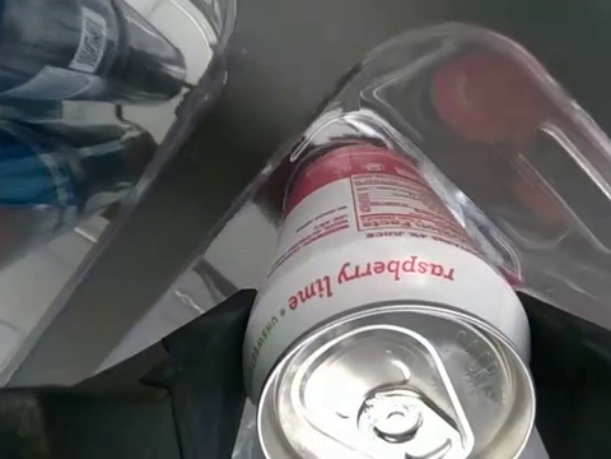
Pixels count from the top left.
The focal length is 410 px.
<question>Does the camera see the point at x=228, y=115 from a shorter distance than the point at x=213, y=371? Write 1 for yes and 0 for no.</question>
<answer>0</answer>
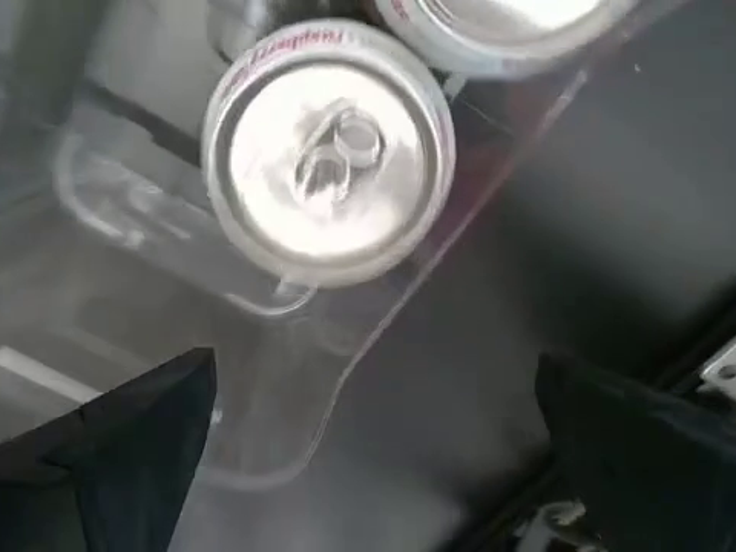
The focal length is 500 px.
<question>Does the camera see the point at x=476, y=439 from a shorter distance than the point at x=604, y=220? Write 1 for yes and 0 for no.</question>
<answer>0</answer>
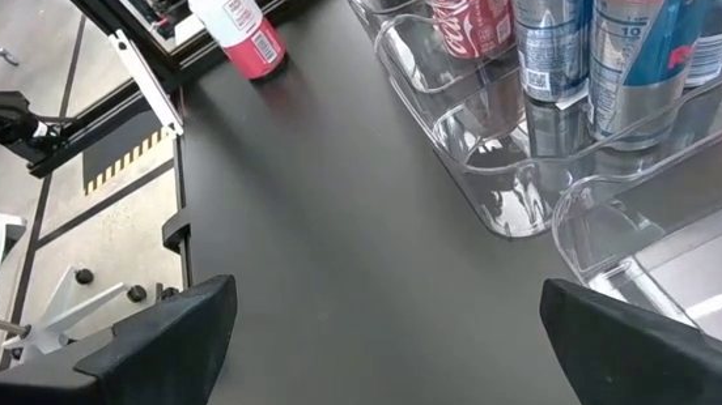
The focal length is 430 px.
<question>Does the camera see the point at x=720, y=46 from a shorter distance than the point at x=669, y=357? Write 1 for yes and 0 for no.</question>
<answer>0</answer>
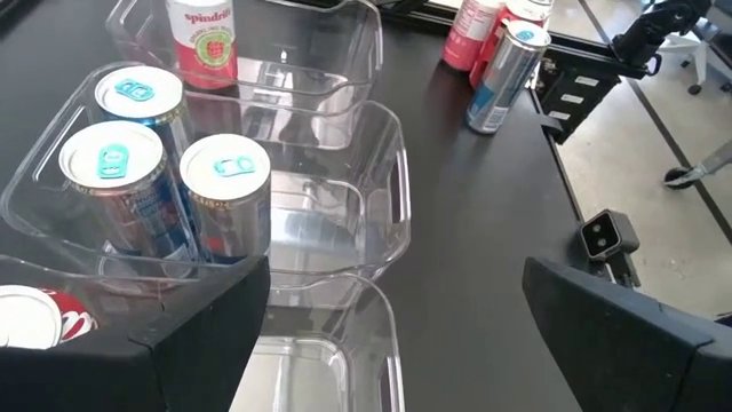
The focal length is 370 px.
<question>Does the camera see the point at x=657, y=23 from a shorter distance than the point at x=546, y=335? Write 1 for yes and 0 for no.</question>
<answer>0</answer>
